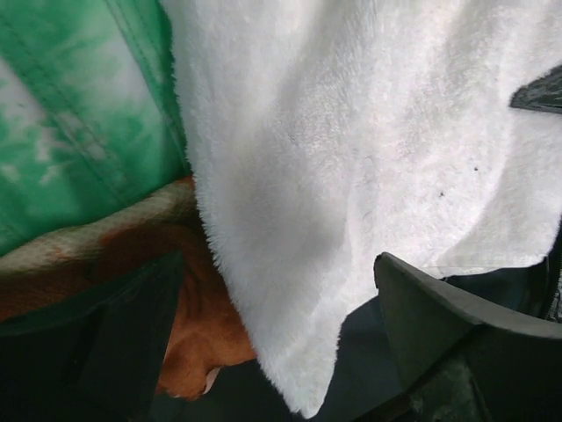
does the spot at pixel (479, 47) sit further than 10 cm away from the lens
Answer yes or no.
Yes

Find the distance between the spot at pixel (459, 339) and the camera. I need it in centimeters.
8 cm from the camera.

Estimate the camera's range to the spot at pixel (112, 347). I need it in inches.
I'd say 3 in.

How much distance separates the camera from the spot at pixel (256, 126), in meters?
The depth is 0.14 m.

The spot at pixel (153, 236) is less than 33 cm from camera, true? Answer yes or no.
Yes

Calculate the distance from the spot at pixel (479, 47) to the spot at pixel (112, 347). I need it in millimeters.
Estimated: 198 mm.

